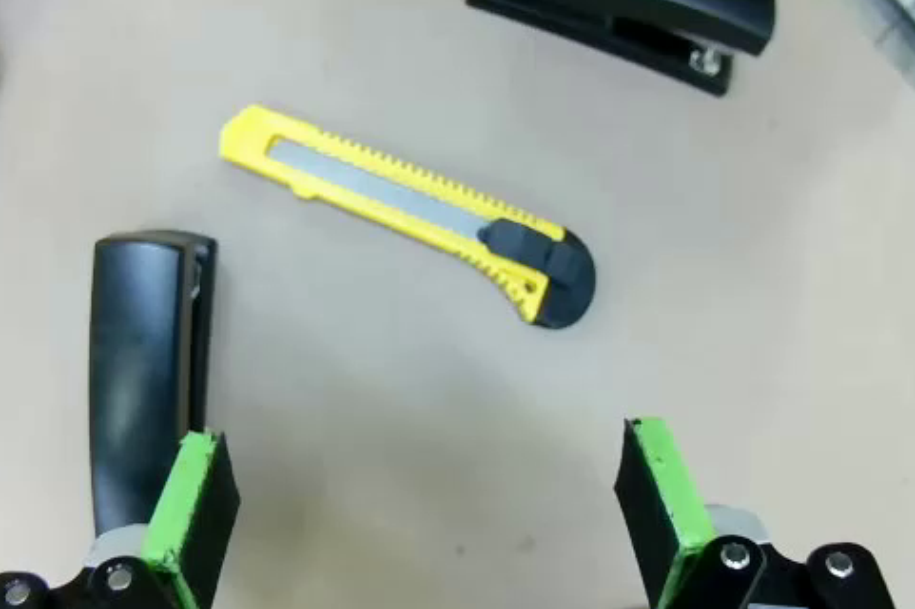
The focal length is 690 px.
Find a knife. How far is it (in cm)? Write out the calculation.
Location: (411, 212)
Opposite edges: (241, 110), (591, 299)
Size in pixels = √((591 - 241)² + (299 - 110)²) = 398 px
Actual size ≈ 14.4 cm
Distance = focal length · actual size / size in pixels = 690 · 14.4 / 398 = 25.0 cm
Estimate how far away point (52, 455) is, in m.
0.228
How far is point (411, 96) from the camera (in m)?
0.256
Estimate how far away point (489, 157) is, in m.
0.256
